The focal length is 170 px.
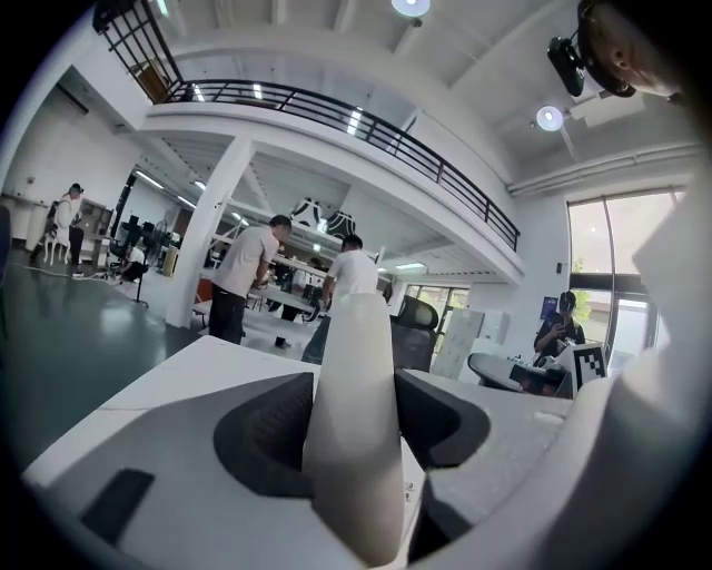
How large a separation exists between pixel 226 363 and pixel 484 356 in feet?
1.964

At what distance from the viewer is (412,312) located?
2.885ft

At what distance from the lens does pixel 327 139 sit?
1.557 meters

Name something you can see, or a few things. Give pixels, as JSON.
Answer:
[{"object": "handset", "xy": [356, 366]}]

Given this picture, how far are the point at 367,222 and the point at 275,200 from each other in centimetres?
229.8

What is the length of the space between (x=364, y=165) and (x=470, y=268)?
3.431 meters

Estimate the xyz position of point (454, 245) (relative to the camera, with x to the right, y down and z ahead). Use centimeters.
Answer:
(170.1, -70.3, 256.3)

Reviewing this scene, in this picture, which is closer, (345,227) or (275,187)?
(345,227)

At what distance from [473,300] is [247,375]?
14.904 feet

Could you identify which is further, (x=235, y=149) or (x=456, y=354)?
(x=456, y=354)

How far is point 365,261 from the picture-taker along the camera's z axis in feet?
4.565

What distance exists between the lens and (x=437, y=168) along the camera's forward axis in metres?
2.272

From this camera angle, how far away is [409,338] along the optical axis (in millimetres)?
914

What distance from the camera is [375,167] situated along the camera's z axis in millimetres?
1776

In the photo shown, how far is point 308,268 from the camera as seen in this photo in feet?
5.777

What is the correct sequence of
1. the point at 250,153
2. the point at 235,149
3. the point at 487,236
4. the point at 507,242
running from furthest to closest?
1. the point at 507,242
2. the point at 487,236
3. the point at 250,153
4. the point at 235,149

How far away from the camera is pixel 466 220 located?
213.1 centimetres

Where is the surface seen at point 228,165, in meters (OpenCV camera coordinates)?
(-1.403, -1.365, 1.379)
